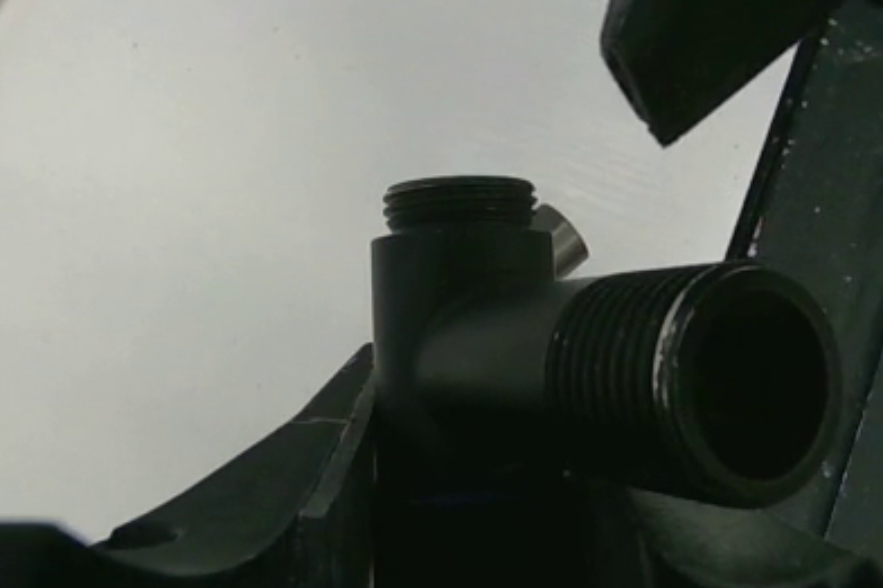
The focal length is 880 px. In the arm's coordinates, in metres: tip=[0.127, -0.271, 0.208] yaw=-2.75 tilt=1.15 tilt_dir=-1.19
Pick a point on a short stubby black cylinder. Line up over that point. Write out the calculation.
Short stubby black cylinder: at (683, 384)
Where the gripper would land: (472, 375)
Offset right in the picture ≈ 0.015 m
Offset up in the picture ≈ -0.013 m
Picture right, in the arm's axes = (cos(yaw), sin(yaw)) = (cos(-2.75), sin(-2.75)) = (-0.924, -0.382)
Picture up, in the arm's axes = (-sin(yaw), cos(yaw)) = (0.382, -0.924)
Move = offset right × picture right + offset up × picture up = 0.015 × (-0.924, -0.382) + (-0.013) × (0.382, -0.924) = (-0.019, 0.006) m
Target = tip + move = (0.127, -0.271) + (-0.019, 0.006) = (0.108, -0.265) m
Distance to move = √((-0.019)² + 0.006²) = 0.01992 m
Lined up to begin with (within 0.02 m)? 0.01992 < 0.02, so yes
